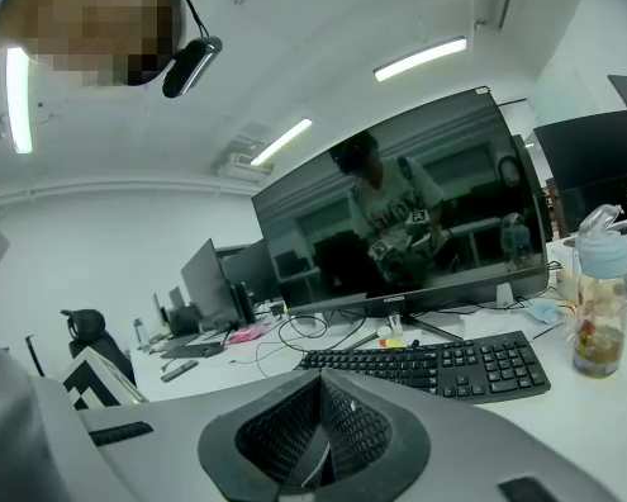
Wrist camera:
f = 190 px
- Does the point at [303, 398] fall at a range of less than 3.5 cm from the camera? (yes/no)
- No.
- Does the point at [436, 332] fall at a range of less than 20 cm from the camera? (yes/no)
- No.
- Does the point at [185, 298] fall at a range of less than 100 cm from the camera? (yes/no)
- No.
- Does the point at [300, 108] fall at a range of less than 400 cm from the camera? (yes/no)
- Yes.
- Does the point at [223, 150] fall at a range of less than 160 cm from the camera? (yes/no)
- No.
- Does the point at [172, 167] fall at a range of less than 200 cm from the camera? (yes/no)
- No.
